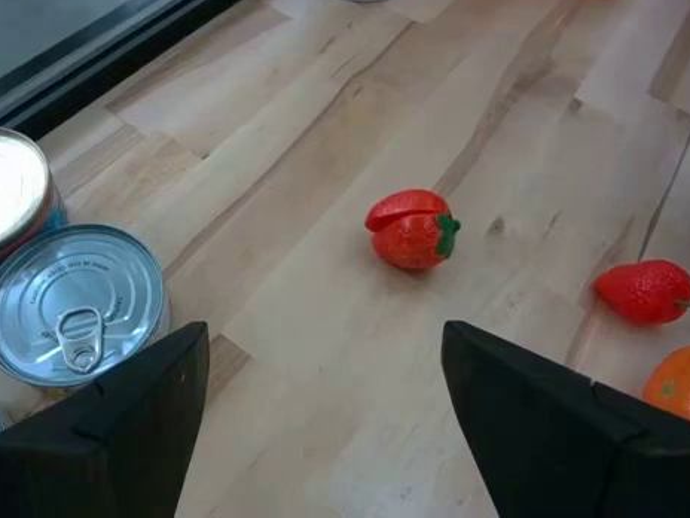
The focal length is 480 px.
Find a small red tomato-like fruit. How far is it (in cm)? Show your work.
Location: (418, 200)
Edge pixels: (367, 216), (442, 199)
Apparent size = √((442 − 367)² + (216 − 199)²) = 77 px
True size ≈ 4.2 cm
Depth = focal length × true size ÷ apparent size = 480 × 4.2 ÷ 77 = 26.2 cm
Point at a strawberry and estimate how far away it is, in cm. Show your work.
Location: (643, 288)
Edge pixels: (642, 263), (649, 325)
Apparent size = √((649 − 642)² + (325 − 263)²) = 62 px
True size ≈ 3.4 cm
Depth = focal length × true size ÷ apparent size = 480 × 3.4 ÷ 62 = 26.3 cm
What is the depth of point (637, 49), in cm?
40.9
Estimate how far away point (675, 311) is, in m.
0.257
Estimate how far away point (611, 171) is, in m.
0.337
